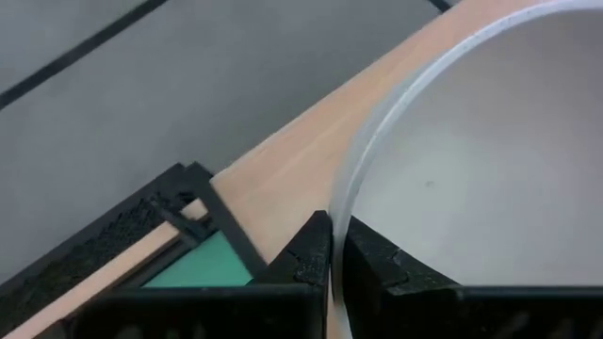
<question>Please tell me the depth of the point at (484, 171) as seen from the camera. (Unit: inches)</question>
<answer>5.2 inches.</answer>
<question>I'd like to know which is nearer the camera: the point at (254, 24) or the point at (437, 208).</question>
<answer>The point at (437, 208).</answer>
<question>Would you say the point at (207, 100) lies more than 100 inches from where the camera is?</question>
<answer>No.</answer>
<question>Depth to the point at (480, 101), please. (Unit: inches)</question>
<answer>4.6 inches.</answer>
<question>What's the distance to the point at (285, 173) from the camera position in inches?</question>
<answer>8.3 inches.</answer>
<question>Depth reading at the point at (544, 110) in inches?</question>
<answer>4.8 inches.</answer>
